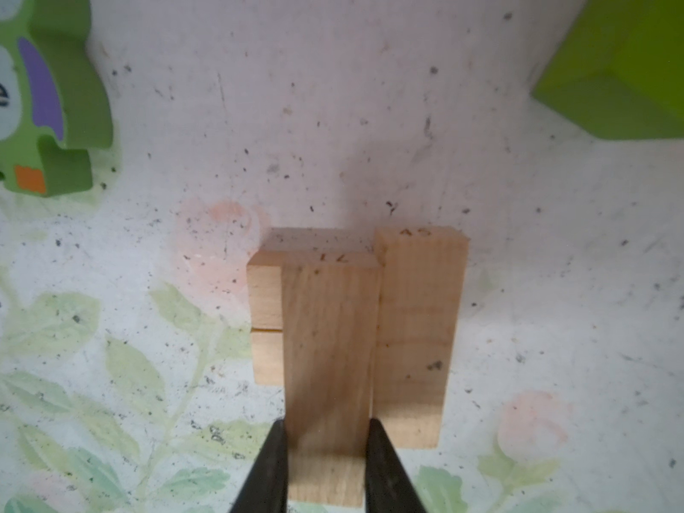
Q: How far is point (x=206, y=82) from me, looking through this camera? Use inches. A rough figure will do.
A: Maybe 4 inches.
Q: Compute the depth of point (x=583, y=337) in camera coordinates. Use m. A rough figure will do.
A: 0.12 meters.
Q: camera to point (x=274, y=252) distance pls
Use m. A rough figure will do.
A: About 0.11 meters.
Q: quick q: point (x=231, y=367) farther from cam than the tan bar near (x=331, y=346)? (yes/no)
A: Yes.
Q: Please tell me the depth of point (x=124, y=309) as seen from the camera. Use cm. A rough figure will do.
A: Depth: 12 centimeters.
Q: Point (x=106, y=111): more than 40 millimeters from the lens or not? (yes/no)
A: Yes.
